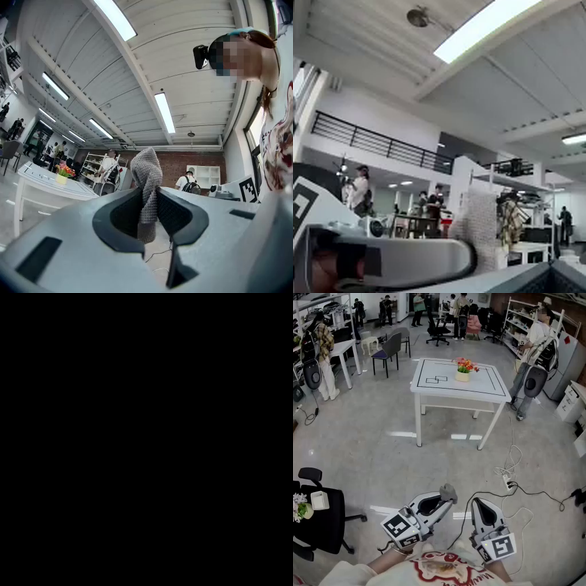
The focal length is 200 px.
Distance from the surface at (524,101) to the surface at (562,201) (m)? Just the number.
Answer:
3.72
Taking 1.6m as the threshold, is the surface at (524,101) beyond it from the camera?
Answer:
Yes.
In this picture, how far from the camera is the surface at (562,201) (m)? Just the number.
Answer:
5.05
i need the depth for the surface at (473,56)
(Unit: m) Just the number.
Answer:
2.25
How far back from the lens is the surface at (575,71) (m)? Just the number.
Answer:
2.13
